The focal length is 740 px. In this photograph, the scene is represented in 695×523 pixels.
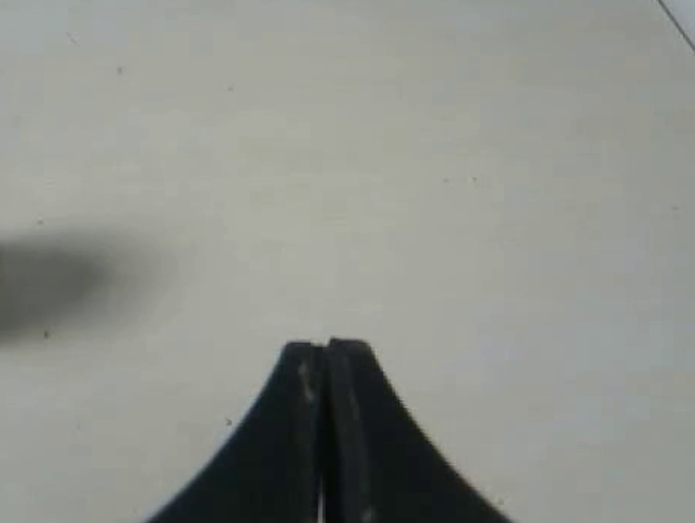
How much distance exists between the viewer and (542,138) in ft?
1.70

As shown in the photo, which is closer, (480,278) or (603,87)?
(480,278)

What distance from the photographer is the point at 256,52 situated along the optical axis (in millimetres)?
564

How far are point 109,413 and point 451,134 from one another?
287 mm

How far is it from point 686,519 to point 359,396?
1.084 ft

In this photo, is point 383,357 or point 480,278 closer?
point 383,357

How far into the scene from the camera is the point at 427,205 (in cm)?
47.9

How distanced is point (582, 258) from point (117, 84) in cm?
34.5

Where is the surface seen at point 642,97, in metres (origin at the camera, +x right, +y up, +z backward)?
(0.217, 0.121, -0.549)

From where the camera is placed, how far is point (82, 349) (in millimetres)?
408

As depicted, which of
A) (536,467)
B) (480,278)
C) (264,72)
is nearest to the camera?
(536,467)

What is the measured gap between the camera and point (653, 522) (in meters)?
0.37

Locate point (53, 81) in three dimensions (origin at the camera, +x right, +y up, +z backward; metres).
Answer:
(-0.215, 0.132, -0.536)

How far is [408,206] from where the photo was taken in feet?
1.57

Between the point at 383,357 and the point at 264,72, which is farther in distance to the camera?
the point at 264,72

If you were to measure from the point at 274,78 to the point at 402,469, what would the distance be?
1.624ft

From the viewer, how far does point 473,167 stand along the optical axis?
501mm

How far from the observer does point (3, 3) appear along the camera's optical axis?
1.927ft

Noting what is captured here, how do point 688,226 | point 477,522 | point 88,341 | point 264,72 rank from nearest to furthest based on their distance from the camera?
point 477,522 → point 88,341 → point 688,226 → point 264,72

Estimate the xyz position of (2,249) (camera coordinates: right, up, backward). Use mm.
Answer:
(-206, 7, -444)

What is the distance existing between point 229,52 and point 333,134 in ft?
0.39

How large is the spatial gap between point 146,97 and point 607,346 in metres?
0.35

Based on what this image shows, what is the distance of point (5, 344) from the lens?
40.7 centimetres
